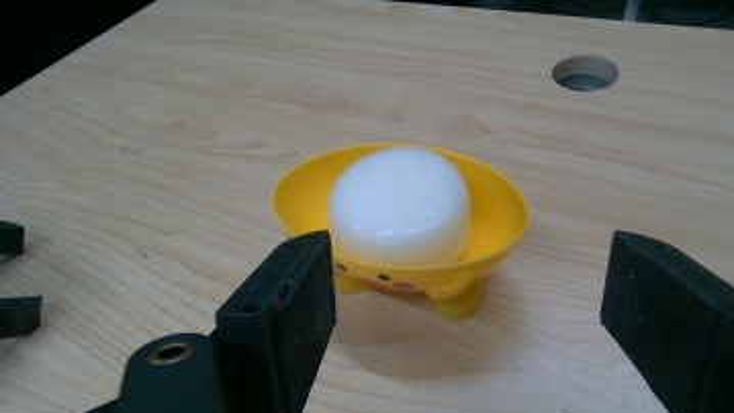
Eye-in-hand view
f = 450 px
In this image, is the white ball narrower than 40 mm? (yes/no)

No.

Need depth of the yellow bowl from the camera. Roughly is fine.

In camera coordinates, the yellow bowl has a depth of 192 mm.

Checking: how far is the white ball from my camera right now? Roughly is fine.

From the look of it, the white ball is 194 mm from the camera.

